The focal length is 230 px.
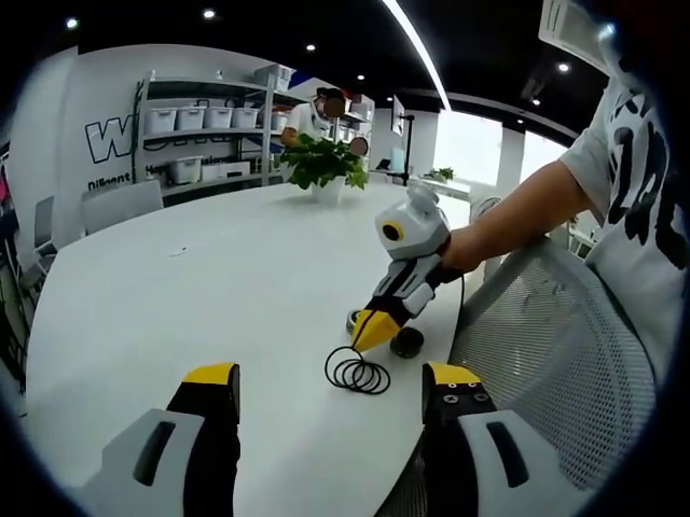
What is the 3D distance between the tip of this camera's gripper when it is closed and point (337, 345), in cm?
16.8

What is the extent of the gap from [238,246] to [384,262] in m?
0.345

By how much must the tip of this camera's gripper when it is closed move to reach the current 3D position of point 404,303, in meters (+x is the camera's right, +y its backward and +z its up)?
(0.061, -0.107, 0.017)

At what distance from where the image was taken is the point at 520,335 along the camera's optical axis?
20.3cm

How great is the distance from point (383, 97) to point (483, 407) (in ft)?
19.477

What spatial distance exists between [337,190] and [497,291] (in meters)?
0.781

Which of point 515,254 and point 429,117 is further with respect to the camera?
point 429,117

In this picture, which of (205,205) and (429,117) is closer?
(205,205)

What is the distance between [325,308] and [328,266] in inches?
5.33

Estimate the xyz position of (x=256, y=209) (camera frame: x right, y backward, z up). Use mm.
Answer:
(-324, -819, 202)

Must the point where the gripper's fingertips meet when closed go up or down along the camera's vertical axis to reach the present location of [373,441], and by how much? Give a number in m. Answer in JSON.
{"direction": "down", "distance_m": 0.109}

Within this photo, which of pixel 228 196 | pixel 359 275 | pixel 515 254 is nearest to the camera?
pixel 515 254

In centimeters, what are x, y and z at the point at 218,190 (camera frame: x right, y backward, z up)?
(-150.9, -243.7, 89.0)

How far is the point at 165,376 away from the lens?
0.185 metres

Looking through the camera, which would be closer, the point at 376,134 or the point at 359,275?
the point at 359,275

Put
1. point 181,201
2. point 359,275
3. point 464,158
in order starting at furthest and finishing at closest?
point 464,158 > point 181,201 > point 359,275

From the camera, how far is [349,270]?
1.492 ft

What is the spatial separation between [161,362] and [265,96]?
9.438 feet

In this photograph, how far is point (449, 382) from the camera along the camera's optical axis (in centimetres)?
8.3

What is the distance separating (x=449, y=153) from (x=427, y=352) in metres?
5.525

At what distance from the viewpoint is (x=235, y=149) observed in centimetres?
252.4

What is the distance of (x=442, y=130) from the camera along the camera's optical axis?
436.7 centimetres

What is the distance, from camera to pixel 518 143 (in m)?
3.497

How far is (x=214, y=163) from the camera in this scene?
2.320m

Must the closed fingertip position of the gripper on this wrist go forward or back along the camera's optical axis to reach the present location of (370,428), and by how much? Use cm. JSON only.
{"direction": "forward", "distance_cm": 6.2}

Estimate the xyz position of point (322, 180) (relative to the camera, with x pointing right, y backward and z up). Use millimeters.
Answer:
(-72, -883, 331)

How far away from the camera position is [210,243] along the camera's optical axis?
517mm
